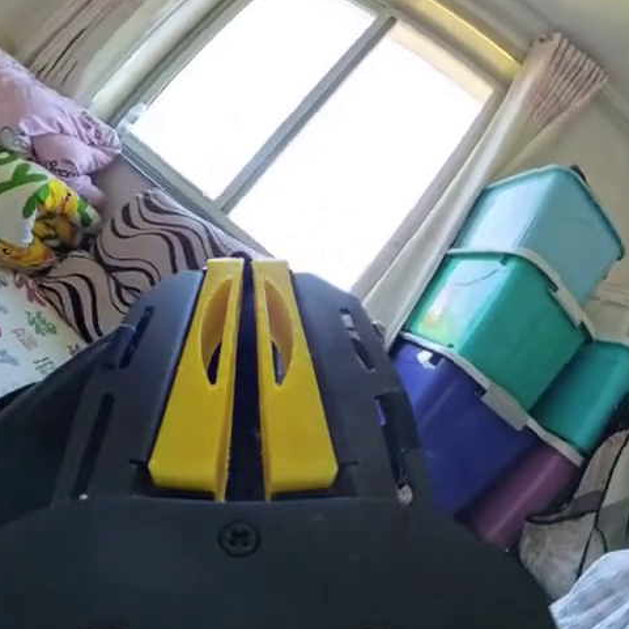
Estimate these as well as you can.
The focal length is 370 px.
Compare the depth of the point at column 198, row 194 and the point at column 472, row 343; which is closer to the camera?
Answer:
the point at column 472, row 343
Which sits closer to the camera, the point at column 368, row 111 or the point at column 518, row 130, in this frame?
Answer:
the point at column 518, row 130
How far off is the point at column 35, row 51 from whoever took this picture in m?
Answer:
1.13 m
